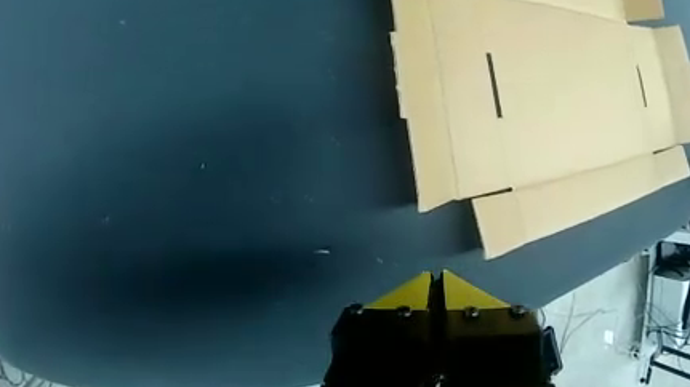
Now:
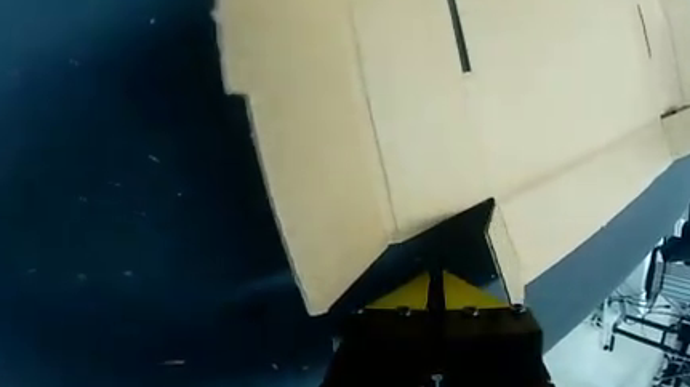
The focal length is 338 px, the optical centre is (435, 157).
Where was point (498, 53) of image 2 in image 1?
[511, 99]
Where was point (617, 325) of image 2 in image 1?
[654, 357]
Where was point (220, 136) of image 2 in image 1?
[371, 135]
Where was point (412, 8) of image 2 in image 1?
[463, 77]
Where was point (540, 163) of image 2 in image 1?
[538, 164]
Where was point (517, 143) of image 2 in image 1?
[522, 150]
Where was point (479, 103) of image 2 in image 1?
[499, 127]
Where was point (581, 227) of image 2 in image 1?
[571, 211]
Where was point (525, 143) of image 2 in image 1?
[528, 151]
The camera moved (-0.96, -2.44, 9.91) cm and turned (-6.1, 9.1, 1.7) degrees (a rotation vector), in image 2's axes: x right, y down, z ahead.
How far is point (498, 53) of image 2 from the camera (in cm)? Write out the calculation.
Same point in image 1: (511, 99)
Lens distortion: small
With the camera's turn undone = (511, 99) rotated by (6.1, -9.1, -1.7) degrees = (455, 61)
Disparity in x = 455 - 498 = -43 px
Pixels from centre = 455 - 435 = 20 px
Depth = (focal length * move right - pixels from centre * move ahead) / disparity = (338 * (-0.96) - 20 * 9.91) / (-43) = (-324.48 - 198.2) / (-43) = -522.68 / (-43) = 12.2 cm
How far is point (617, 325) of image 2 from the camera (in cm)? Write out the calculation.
Same point in image 1: (654, 357)
Lens distortion: too large to triangulate
Depth by eye ≈ 170.8 cm
